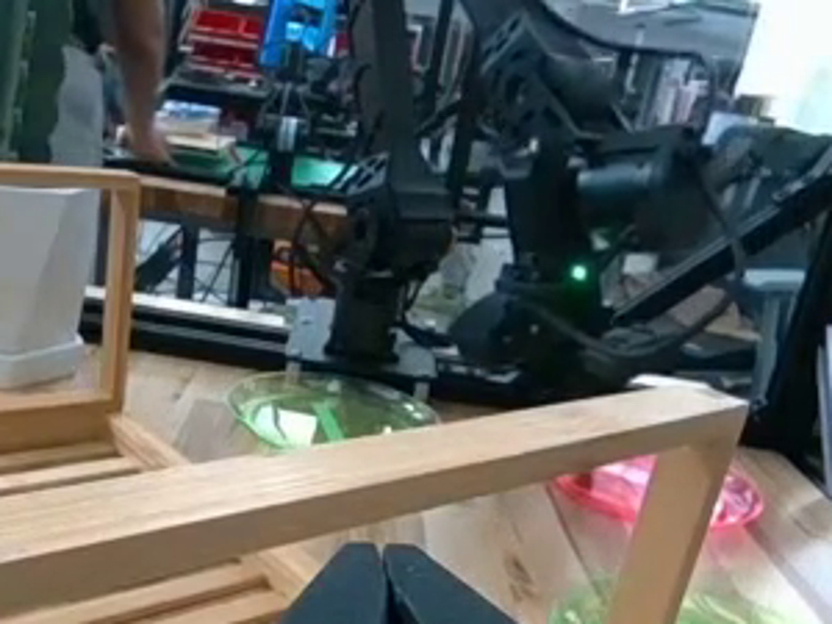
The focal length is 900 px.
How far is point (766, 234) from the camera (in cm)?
70.5
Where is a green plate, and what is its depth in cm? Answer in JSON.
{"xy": [312, 409], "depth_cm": 69.2}
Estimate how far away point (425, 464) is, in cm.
19.6
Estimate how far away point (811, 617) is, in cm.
50.8
